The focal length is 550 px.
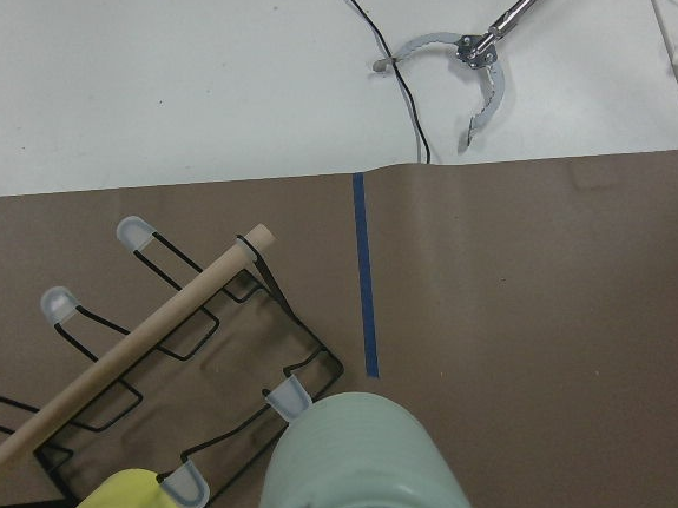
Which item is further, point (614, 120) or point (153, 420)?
point (614, 120)

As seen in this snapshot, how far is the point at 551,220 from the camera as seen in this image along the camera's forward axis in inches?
19.83

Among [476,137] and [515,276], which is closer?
[515,276]

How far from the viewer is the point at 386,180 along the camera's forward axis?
522mm

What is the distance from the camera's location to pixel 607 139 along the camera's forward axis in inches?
25.50

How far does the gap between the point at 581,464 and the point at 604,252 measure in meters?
0.183

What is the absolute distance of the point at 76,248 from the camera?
509mm

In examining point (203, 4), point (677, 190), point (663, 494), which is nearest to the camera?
point (663, 494)

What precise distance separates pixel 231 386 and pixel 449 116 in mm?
411

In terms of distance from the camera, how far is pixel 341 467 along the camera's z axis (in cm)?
14.6

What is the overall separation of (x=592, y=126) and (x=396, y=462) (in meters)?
0.614

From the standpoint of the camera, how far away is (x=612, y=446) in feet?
1.429

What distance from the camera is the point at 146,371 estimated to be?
0.466m

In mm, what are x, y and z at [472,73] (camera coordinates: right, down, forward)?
(164, -223, 685)

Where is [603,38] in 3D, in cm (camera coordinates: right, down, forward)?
(33.2, -27.1, 69.9)

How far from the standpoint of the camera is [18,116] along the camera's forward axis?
2.283 feet

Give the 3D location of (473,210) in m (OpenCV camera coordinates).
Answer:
(0.124, -0.040, 0.509)

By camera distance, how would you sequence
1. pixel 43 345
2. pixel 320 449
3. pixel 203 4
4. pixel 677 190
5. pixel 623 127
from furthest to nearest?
pixel 203 4, pixel 623 127, pixel 677 190, pixel 43 345, pixel 320 449

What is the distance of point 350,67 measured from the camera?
0.698 metres

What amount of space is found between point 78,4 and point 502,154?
1.997ft

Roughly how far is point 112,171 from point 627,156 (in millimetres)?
565

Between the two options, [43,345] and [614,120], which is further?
[614,120]

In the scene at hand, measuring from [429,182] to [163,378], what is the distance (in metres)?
0.298
